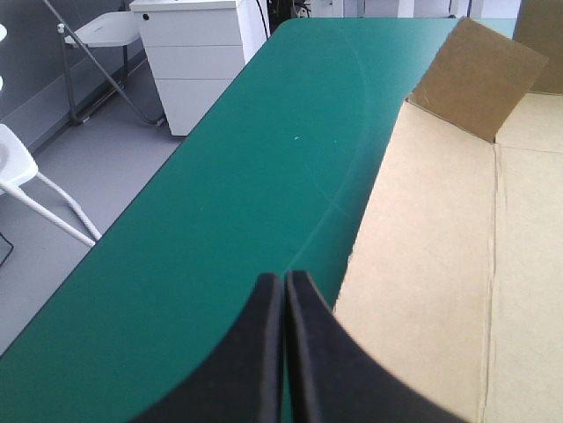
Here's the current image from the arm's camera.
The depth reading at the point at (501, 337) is 11.1 inches.
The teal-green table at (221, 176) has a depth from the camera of 17.4 inches.
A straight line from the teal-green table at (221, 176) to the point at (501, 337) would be 11.0 inches long.
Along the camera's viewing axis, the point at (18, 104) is 81.5 inches out.
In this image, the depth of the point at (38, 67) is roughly 84.5 inches.
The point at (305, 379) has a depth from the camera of 2.7 inches.
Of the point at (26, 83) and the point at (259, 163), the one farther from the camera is the point at (26, 83).
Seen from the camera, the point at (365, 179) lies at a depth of 16.3 inches.
